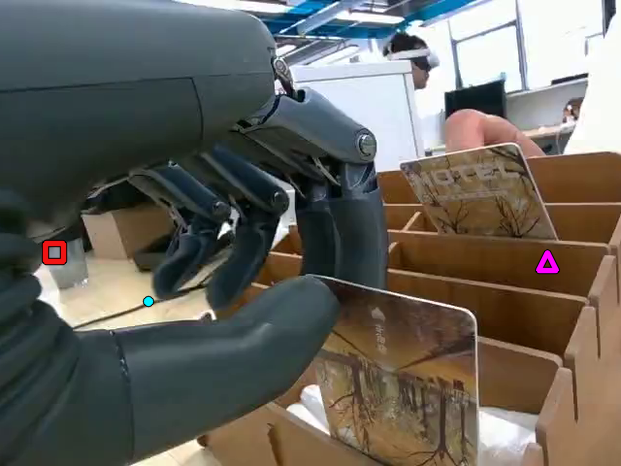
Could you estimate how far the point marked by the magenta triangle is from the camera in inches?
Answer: 6.7 inches.
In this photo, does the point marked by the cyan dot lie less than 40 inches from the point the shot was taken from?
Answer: Yes.
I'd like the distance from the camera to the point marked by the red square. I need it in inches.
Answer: 26.3 inches.
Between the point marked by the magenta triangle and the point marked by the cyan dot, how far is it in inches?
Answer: 18.5 inches.
